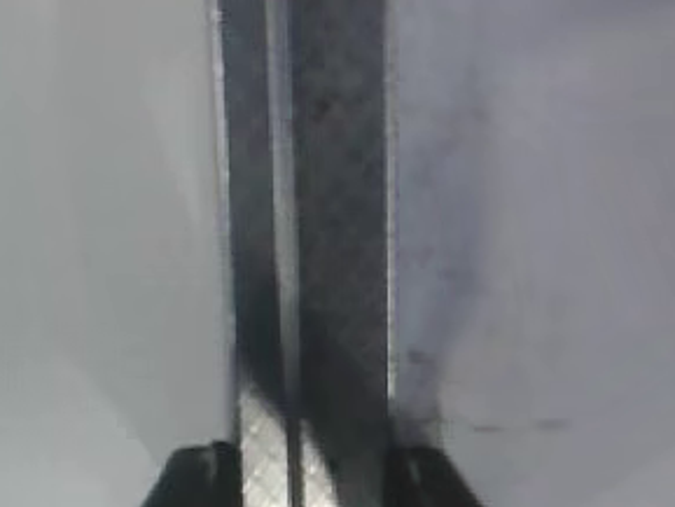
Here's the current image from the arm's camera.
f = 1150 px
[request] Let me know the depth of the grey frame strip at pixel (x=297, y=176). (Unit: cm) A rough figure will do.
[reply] about 11 centimetres
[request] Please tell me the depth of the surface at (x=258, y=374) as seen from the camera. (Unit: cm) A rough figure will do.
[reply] about 12 centimetres
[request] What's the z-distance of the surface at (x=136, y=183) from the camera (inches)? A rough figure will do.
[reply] about 4 inches
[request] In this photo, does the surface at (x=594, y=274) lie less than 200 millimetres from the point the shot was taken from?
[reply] yes
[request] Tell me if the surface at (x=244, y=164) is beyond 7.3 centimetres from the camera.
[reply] yes
